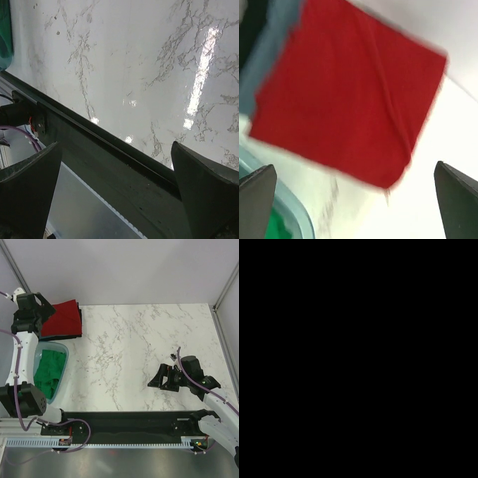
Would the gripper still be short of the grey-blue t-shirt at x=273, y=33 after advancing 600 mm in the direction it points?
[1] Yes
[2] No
[2]
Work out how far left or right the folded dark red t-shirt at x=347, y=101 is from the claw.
Left: 11 mm.
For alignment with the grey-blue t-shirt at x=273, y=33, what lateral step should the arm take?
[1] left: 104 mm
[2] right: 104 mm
[1]
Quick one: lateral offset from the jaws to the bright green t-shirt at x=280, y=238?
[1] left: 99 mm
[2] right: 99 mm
[1]
